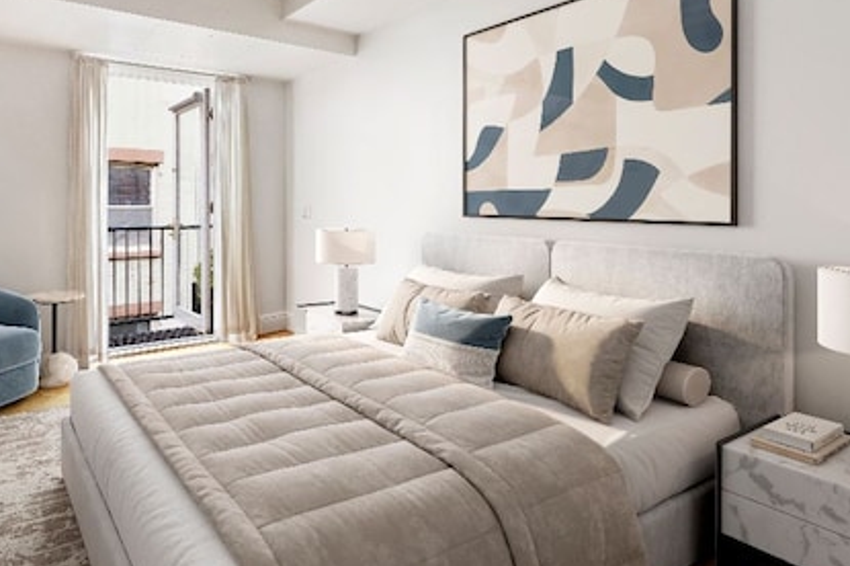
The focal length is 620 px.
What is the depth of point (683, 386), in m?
2.414
